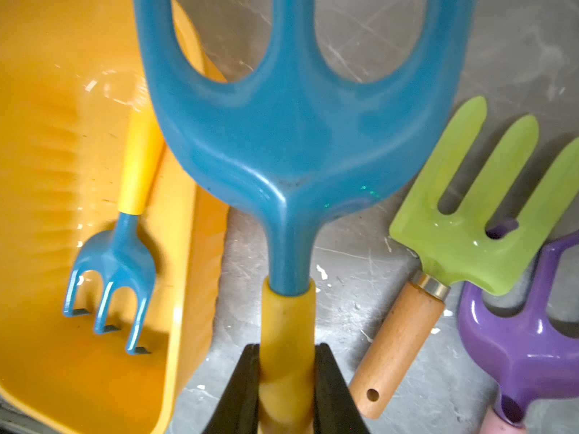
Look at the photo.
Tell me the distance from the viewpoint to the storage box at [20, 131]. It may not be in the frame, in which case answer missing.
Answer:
0.165 meters
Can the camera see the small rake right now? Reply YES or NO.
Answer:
YES
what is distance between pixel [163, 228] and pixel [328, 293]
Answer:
0.136 meters
